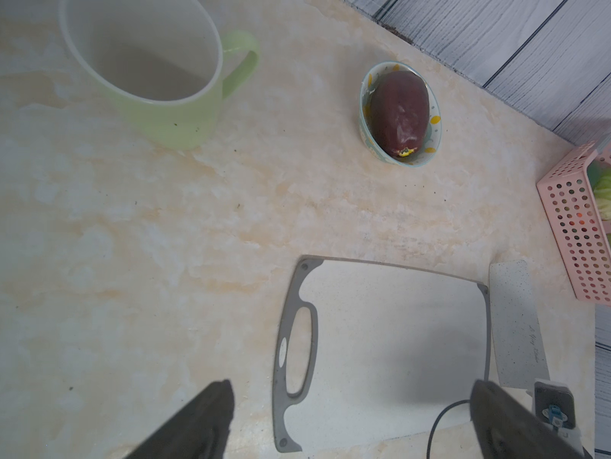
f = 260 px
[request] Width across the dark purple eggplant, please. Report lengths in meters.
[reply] about 0.066 metres
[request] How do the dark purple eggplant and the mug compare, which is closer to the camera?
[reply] the mug
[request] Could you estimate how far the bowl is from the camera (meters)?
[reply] about 0.304 metres
